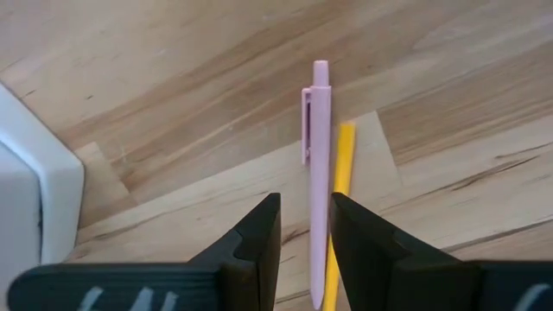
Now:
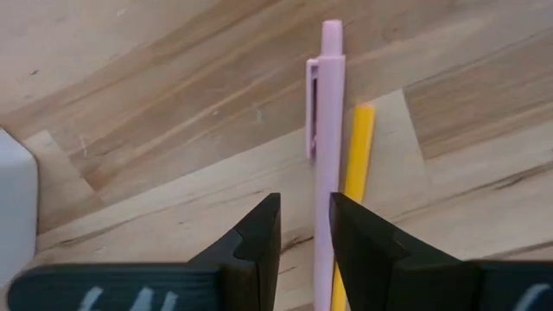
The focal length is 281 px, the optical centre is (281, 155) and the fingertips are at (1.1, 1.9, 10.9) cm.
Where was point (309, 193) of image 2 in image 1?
[305, 192]
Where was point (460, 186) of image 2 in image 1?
[427, 186]
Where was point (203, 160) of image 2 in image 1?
[220, 166]
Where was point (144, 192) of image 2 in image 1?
[171, 192]
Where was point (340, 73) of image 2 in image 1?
[328, 99]
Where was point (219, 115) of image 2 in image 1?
[233, 130]
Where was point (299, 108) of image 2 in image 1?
[296, 125]
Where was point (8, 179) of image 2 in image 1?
[64, 181]
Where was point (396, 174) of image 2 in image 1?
[374, 177]
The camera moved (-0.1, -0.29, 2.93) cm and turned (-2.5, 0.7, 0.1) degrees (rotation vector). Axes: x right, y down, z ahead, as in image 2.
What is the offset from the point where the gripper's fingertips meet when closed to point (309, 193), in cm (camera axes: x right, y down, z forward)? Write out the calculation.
Same point in image 1: (305, 192)
Lens distortion: small, but the shift is too small to rely on once the turn is undone
Depth by eye ~ 12.2 cm
Right of the camera = (x - centre x) * depth / focal length = (309 - 281) * 12.2 / 281 = 1.2 cm
Down from the camera = (y - centre y) * depth / focal length = (193 - 155) * 12.2 / 281 = 1.6 cm
Offset = (right, down, depth) - fingertips = (1.2, 1.6, 12.2) - (1.1, 1.9, 10.9) = (0.1, -0.3, 1.3) cm
If I closed now, would that point be between the fingertips? maybe
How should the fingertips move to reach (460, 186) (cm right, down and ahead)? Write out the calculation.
Same point in image 1: (427, 186)
Lens distortion: small
Without the rotation = (427, 186) rotated by (2.5, -0.7, -0.1) degrees = (422, 173)
Parallax in x = 422 - 460 = -38 px
Pixels from centre = 422 - 281 = 141 px
Depth = (focal length * move right - pixels from centre * move ahead) / parallax = (281 * (-0.1) - 141 * 2.93) / (-38) = (-28.1 - 413.13) / (-38) = -441.23 / (-38) = 11.6 cm
Right of the camera = (x - centre x) * depth / focal length = (460 - 281) * 11.6 / 281 = 7.4 cm
Down from the camera = (y - centre y) * depth / focal length = (186 - 155) * 11.6 / 281 = 1.3 cm
Offset = (right, down, depth) - fingertips = (7.4, 1.3, 11.6) - (1.1, 1.9, 10.9) = (6.3, -0.6, 0.7) cm
If I closed now, would that point be between the fingertips? no
